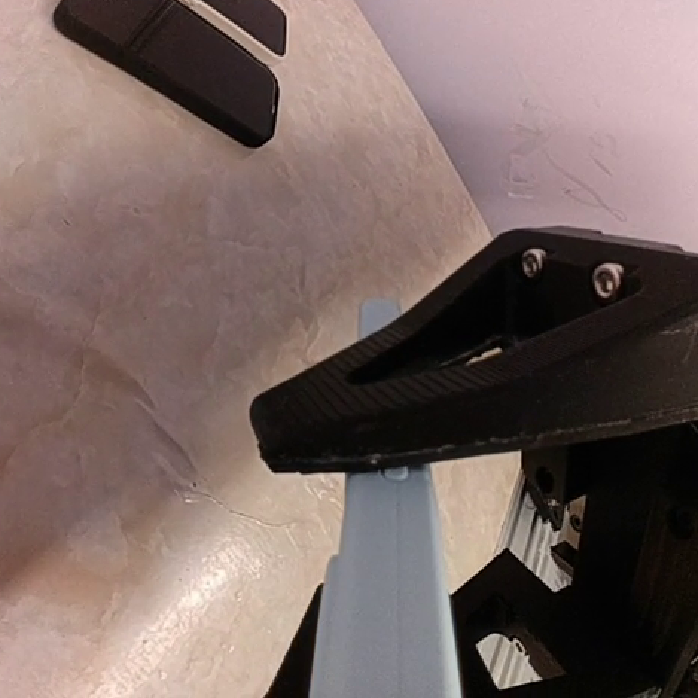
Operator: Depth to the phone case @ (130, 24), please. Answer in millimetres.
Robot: roughly 225 millimeters
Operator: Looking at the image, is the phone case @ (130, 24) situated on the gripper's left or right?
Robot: left
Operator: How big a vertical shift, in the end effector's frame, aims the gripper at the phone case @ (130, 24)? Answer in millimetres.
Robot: up by 141 millimeters
